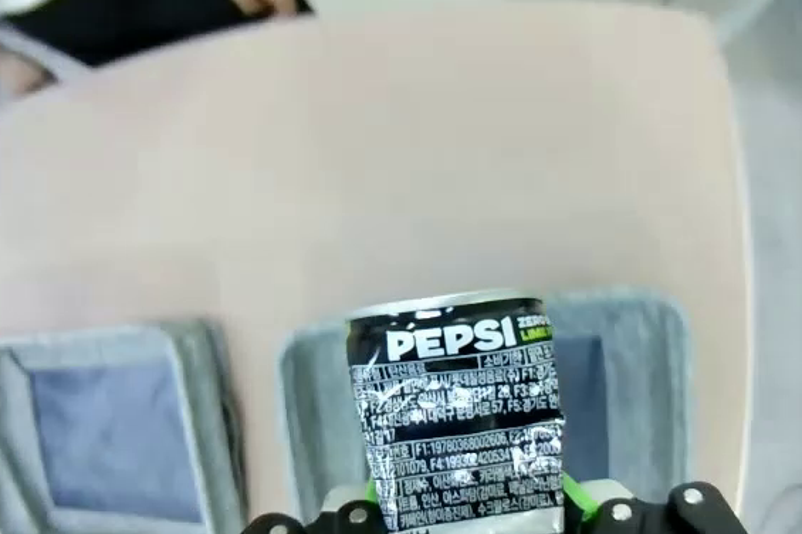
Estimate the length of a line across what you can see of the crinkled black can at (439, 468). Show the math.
Physical span ≈ 4.1 cm
Opposite edges: (371, 477), (561, 452)
Span in the image = √((561 - 371)² + (477 - 452)²) = 192 px
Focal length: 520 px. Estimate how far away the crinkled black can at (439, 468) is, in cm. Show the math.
Distance from the camera = focal length · physical span / span in the image = 520 · 4.1 / 192 = 11.1 cm
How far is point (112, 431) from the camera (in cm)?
43.3
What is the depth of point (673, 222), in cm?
40.4
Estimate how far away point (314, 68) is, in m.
0.414
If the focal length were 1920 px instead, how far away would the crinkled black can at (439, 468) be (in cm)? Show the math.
Distance from the camera = focal length · physical span / span in the image = 1920 · 4.1 / 192 = 41.0 cm
